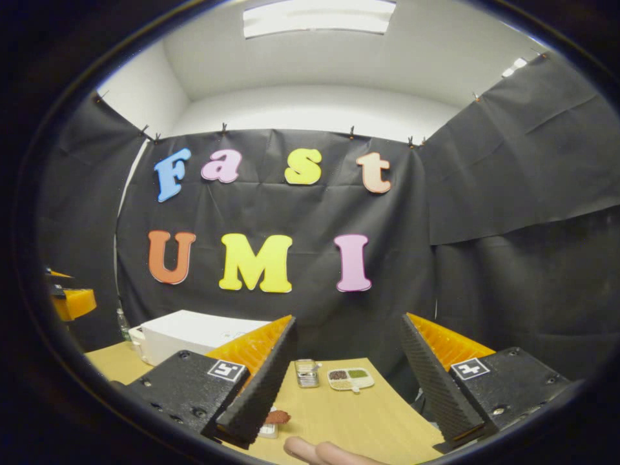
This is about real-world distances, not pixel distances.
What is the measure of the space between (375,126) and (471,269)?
3.743 ft

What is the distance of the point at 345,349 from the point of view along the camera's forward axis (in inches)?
32.85

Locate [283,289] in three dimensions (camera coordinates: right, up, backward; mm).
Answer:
(-129, -294, -919)

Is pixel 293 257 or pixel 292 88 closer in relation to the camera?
pixel 293 257

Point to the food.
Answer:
(277, 417)

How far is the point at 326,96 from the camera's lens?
1.37 metres

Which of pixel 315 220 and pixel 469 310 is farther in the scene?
pixel 315 220

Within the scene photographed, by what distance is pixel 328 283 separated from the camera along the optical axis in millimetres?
911

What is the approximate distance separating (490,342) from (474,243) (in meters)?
0.46

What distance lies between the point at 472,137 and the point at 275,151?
1030mm

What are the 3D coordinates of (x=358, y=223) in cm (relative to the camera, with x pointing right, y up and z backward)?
(23.6, 5.2, -98.1)

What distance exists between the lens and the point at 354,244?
94.5cm

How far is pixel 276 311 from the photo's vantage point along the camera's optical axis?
0.89m

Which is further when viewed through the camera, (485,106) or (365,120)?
(365,120)

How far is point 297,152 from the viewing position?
1.09 m

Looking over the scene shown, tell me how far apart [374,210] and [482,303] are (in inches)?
27.65

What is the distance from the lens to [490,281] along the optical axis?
0.52 meters

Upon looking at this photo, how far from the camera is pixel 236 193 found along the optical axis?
1.02m
